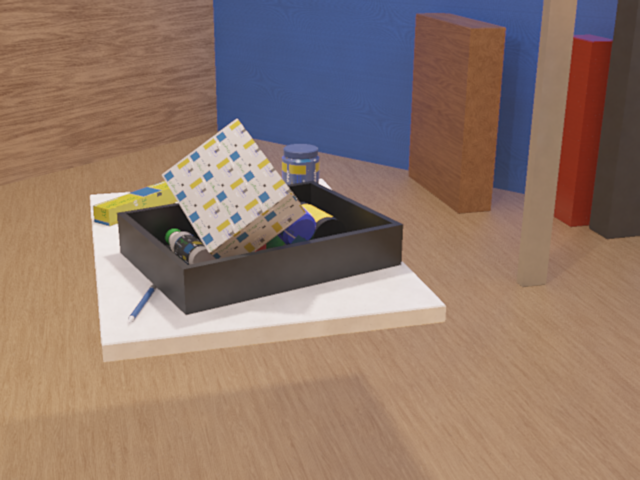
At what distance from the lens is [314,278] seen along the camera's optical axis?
1381mm

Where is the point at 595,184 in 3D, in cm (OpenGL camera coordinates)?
(114.7, 23.1, -354.4)

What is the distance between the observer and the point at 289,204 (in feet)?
4.36

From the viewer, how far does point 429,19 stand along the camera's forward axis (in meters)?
3.91

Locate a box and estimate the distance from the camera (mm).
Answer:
(232, 194), 1351 mm

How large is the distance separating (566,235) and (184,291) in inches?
102.14

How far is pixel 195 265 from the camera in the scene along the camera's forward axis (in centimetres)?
126.4

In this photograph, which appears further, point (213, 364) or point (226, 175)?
point (213, 364)

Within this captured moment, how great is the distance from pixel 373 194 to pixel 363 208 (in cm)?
254.6

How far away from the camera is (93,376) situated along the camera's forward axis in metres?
2.42

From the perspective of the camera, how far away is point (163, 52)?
4.77m

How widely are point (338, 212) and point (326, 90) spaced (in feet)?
10.30

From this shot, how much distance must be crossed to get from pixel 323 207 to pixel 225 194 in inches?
12.88

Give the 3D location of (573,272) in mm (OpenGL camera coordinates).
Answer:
(944, -121, -3170)

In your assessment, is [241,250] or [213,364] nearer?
[241,250]

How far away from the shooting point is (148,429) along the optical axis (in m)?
2.17

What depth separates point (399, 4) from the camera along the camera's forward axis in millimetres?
4220

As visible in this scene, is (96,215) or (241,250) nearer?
(241,250)

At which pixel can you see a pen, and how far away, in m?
(142, 303), 1.293 m
